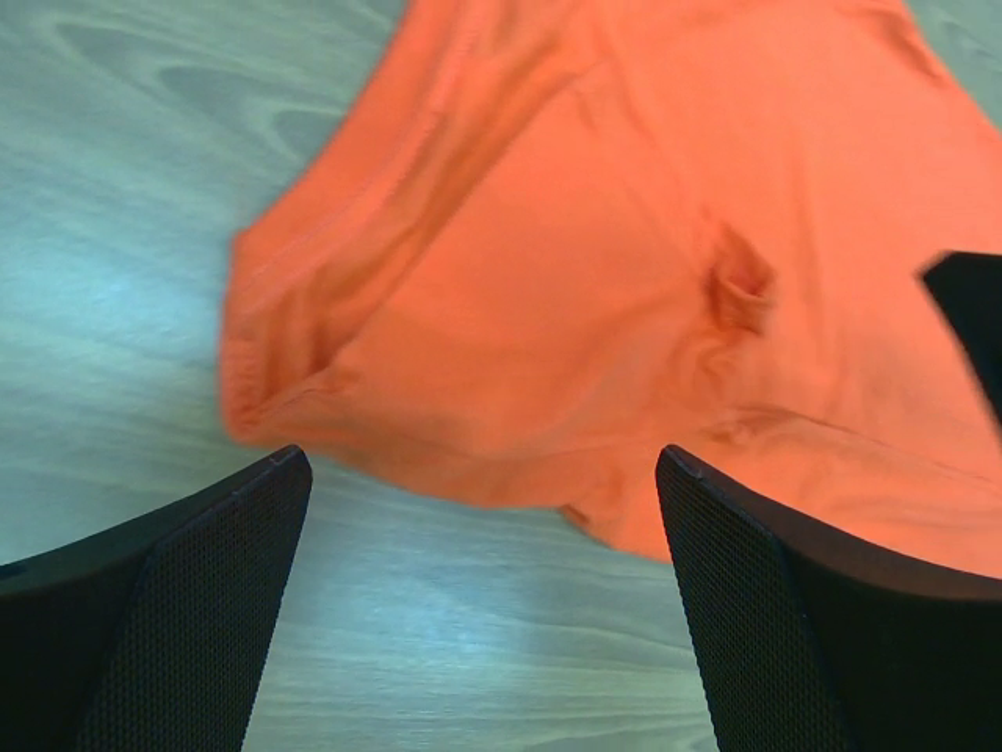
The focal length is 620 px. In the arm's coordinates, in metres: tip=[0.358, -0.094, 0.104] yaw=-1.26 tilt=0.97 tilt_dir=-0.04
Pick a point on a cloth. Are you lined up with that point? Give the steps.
Cloth: at (597, 234)
Spot straight below the gripper: (381, 437)
Offset right in the picture ~ 0.096 m
Offset up in the picture ~ 0.087 m
Picture right, in the arm's axes = (cos(yaw), sin(yaw)) = (cos(-1.26), sin(-1.26)) = (0.306, -0.952)
Picture up, in the arm's axes = (-sin(yaw), cos(yaw)) = (0.952, 0.306)
Move = offset right * picture right + offset up * picture up = 0.096 * (0.306, -0.952) + 0.087 * (0.952, 0.306) = (0.112, -0.065) m
Goal = tip + move = (0.358, -0.094) + (0.112, -0.065) = (0.470, -0.159) m
Length of the move = sqrt(0.112**2 + (-0.065)**2) = 0.129 m
Lined up (within 0.02 m)? 0.129 >= 0.02, so no
